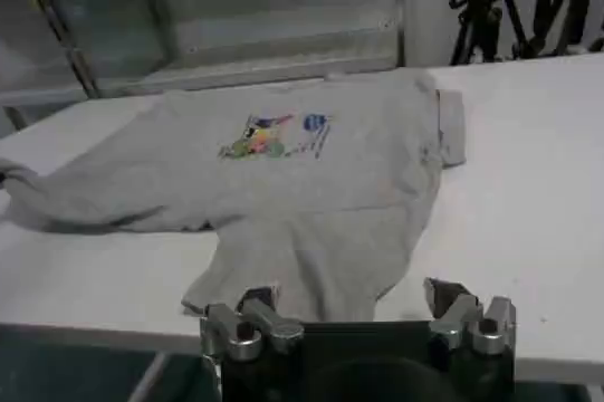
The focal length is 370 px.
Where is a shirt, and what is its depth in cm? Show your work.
Position in the image: (320, 168)
Opposite edges: (43, 230), (436, 190)
Apparent size = sqrt((436 - 43)^2 + (230 - 190)^2) = 395 px
Physical size: about 42.8 cm
Depth = focal length * physical size / apparent size = 370 * 42.8 / 395 = 40.1 cm
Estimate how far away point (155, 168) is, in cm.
49.4
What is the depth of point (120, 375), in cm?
104.7
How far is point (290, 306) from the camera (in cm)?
26.7
